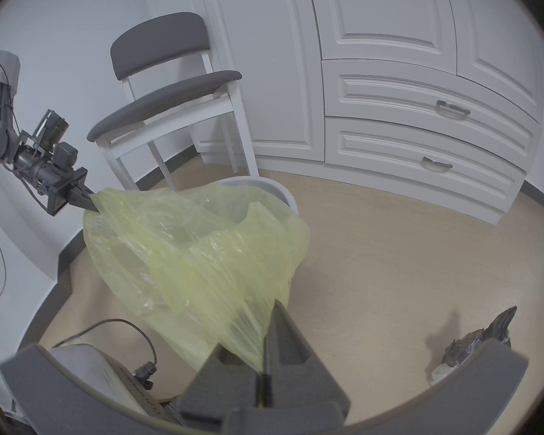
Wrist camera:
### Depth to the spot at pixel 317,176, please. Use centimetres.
69.3 centimeters.

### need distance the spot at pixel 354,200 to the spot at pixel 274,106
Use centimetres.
45.7 centimeters.

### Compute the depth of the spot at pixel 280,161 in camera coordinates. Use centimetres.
73.2 centimeters.

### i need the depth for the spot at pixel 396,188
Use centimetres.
54.0 centimeters.

